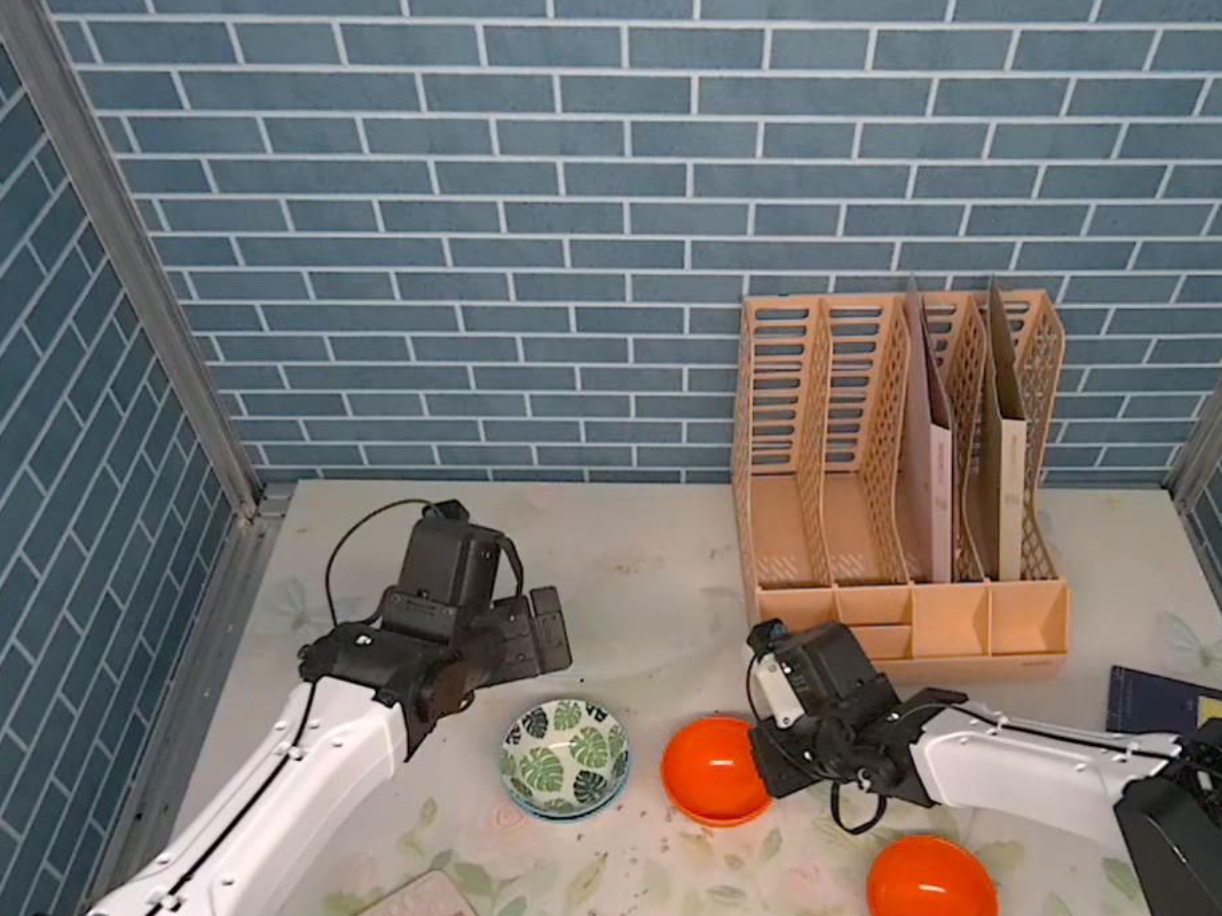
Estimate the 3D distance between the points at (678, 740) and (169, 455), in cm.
65.7
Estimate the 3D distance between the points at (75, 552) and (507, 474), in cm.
49.8
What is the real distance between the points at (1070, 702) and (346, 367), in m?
0.881
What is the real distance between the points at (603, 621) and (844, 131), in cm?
55.6
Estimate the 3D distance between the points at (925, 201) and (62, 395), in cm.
84.0
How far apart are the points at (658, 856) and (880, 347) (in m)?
0.593
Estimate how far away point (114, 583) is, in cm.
98.2
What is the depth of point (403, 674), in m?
0.578
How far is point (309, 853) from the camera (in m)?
0.512
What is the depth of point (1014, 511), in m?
0.955
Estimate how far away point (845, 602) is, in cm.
103.2
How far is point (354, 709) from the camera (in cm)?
55.1
